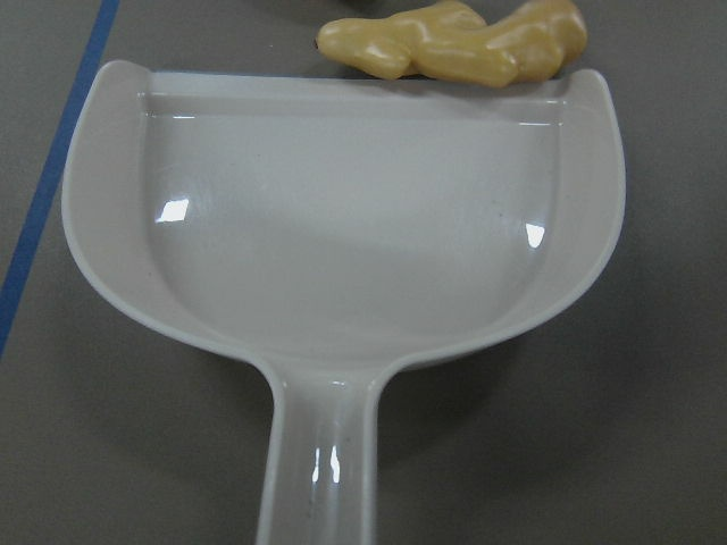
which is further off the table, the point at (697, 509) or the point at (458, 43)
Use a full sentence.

The one that's higher is the point at (458, 43).

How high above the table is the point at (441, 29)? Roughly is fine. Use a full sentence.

Relative to the table, the height of the point at (441, 29) is 0.03 m.

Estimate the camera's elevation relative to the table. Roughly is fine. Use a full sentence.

The lens's height over the table is 0.22 m.

